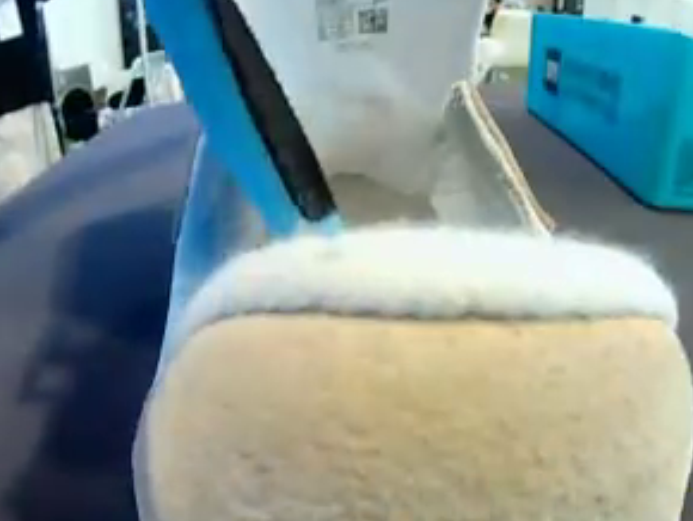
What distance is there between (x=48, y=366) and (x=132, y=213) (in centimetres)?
19.2

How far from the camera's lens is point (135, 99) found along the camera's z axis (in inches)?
128.98

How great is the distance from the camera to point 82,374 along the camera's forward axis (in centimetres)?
21.2

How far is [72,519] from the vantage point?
14.1 centimetres

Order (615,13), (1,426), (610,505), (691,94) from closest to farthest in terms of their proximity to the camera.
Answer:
(610,505) → (1,426) → (691,94) → (615,13)

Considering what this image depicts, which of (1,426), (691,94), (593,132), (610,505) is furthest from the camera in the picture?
(593,132)

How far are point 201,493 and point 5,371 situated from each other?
0.237m

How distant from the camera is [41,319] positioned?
258 mm

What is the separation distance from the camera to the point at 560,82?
50.6 centimetres

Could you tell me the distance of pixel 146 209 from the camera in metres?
0.393

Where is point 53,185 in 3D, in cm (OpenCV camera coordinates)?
(-34.0, -9.7, 51.1)

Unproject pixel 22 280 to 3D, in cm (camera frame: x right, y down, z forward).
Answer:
(-23.1, 0.5, 30.5)

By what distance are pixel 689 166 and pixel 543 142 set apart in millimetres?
193

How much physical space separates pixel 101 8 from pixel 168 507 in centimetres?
480.0

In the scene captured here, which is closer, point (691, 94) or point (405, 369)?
point (405, 369)

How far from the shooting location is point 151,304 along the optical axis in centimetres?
26.0

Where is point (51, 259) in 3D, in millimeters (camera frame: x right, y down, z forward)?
(-221, -9, 331)

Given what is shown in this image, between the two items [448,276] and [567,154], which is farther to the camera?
[567,154]

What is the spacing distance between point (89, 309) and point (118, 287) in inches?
0.93

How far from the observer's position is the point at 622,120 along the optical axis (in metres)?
0.372

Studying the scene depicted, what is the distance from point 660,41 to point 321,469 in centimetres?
38.9

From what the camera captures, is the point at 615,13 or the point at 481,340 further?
the point at 615,13

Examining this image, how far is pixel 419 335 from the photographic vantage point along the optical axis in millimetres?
52
